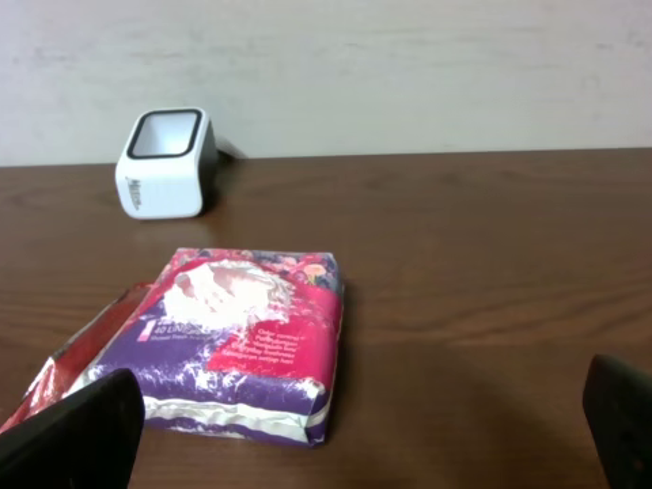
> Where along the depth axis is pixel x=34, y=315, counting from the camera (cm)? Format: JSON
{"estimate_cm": 37.3}
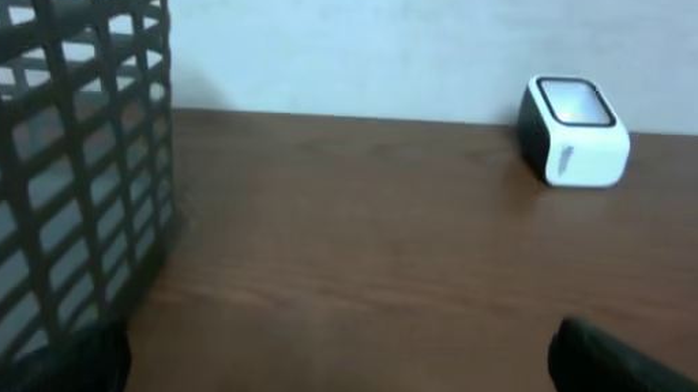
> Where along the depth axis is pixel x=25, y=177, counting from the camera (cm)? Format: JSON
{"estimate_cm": 16.9}
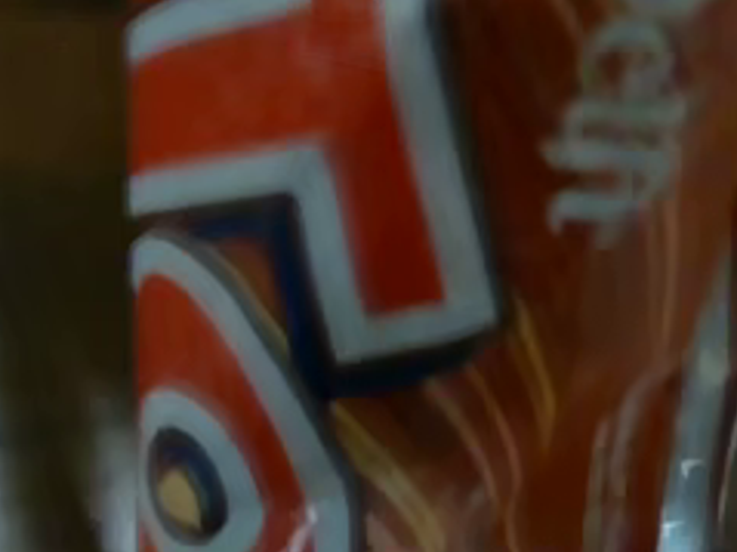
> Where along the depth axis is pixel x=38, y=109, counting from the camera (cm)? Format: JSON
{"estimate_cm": 7.9}
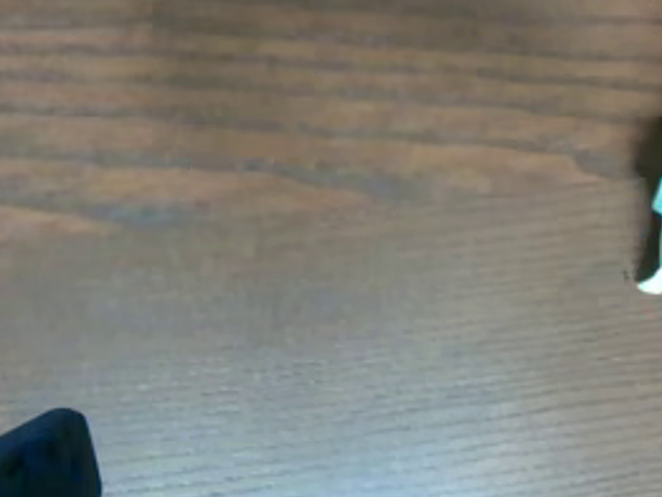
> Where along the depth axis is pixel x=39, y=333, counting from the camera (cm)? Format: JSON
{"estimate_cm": 29.3}
